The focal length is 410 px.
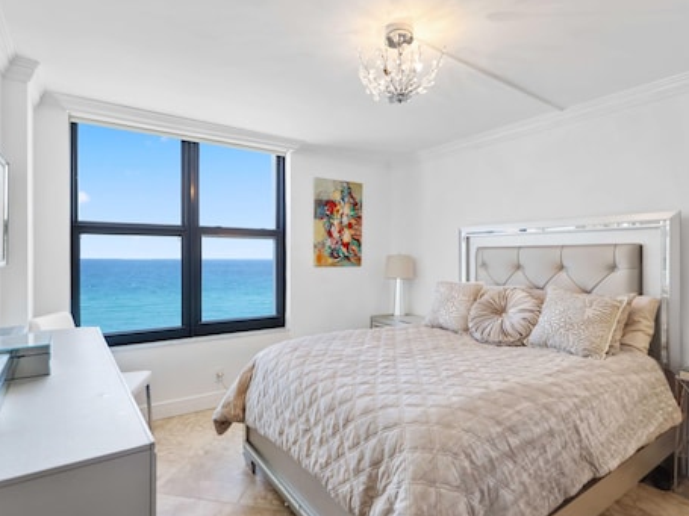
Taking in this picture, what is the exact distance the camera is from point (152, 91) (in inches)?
106

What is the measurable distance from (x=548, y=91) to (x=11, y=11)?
2975 millimetres

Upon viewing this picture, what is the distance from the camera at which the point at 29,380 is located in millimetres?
1267

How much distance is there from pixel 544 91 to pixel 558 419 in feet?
6.83

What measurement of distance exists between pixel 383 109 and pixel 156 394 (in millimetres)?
2882

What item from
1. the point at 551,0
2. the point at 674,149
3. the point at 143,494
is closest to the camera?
the point at 143,494

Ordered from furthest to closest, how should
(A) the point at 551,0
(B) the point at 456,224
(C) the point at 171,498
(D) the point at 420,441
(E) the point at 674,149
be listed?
(B) the point at 456,224 → (E) the point at 674,149 → (C) the point at 171,498 → (A) the point at 551,0 → (D) the point at 420,441

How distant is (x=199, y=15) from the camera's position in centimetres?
183

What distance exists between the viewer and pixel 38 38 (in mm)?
2022

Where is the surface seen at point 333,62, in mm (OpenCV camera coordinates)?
(-64, -1097, 2287)

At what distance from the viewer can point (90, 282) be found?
3125 millimetres

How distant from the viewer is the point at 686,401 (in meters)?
2.46

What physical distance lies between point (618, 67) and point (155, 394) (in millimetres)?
3897

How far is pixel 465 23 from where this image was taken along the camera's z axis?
189 cm

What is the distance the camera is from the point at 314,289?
4116 millimetres

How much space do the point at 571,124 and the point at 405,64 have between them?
171cm

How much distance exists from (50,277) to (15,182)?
80 cm

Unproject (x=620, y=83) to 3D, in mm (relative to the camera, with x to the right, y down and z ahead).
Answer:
(1710, -1083, 2586)

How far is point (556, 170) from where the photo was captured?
125 inches

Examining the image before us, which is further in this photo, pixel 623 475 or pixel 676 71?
pixel 676 71

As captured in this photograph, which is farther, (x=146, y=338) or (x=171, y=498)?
(x=146, y=338)

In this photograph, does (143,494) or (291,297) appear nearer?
(143,494)

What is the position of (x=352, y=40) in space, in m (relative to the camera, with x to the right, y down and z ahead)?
(0.03, -1.09, 2.03)
